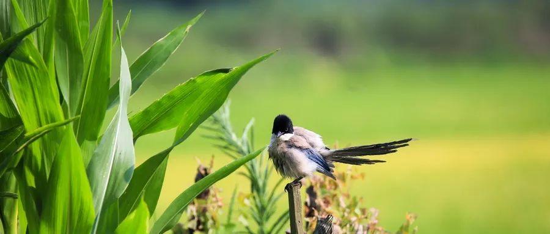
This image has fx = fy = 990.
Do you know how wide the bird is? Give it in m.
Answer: 0.07 m.
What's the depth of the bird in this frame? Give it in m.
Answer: 1.84 m.
